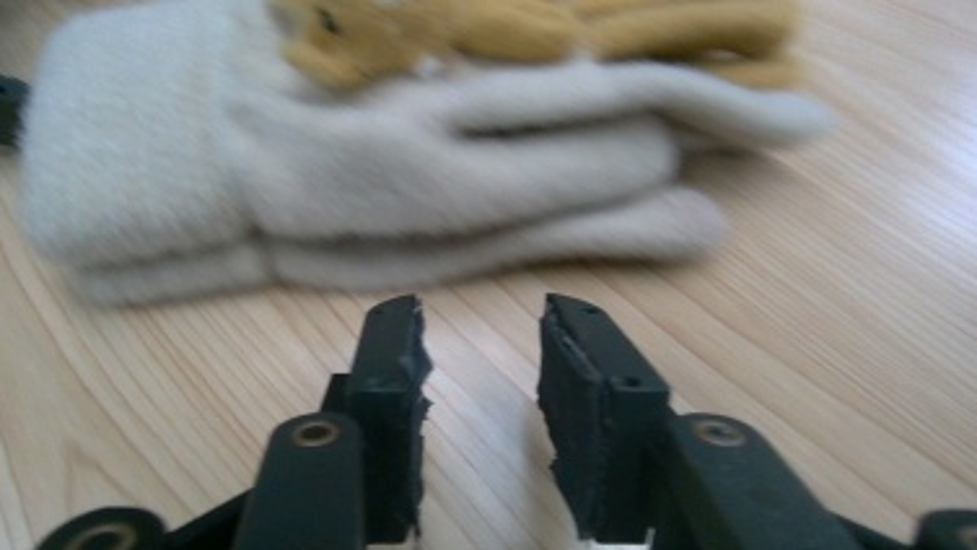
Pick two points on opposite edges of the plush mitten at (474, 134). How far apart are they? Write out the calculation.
Real size ≈ 19.3 cm
Edge pixels: (24, 157), (829, 117)
Size in pixels = √((829 - 24)² + (157 - 117)²) = 806 px
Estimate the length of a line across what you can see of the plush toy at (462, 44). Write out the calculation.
Real size ≈ 11.5 cm
Edge pixels: (288, 44), (783, 44)
Size in pixels = 783 - 288 = 495 px
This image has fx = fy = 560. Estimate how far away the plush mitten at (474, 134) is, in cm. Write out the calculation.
Distance = focal length · real size / size in pixels = 560 · 19.3 / 806 = 13.4 cm
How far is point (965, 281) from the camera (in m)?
0.13
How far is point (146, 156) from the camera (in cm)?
12.6
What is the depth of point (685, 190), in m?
0.14
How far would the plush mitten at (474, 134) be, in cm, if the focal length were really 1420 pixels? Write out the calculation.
Distance = focal length · real size / size in pixels = 1420 · 19.3 / 806 = 34.0 cm
